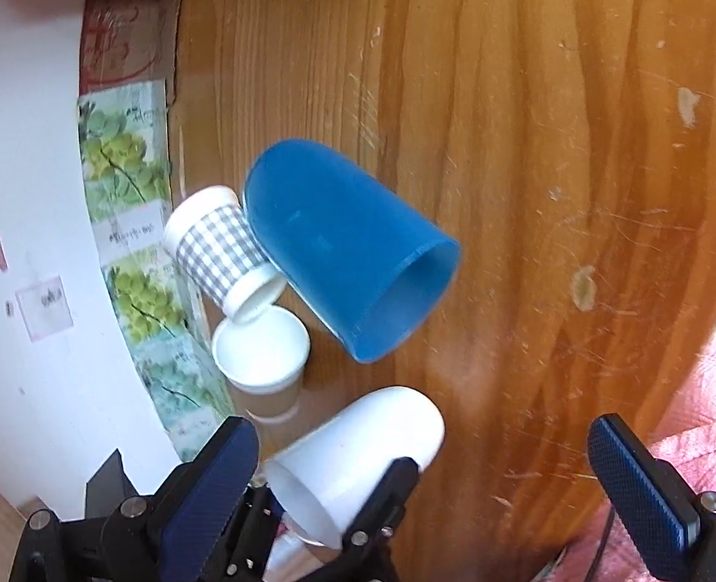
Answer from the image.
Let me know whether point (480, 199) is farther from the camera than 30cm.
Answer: No
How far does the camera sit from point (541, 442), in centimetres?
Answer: Depth: 18.0cm.
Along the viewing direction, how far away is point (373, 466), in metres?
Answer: Point (373, 466) sits about 0.174m away.
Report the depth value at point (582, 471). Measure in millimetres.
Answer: 166mm or so.
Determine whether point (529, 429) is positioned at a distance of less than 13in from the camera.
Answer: Yes
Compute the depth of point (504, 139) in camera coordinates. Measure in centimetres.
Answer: Close to 14.3cm.
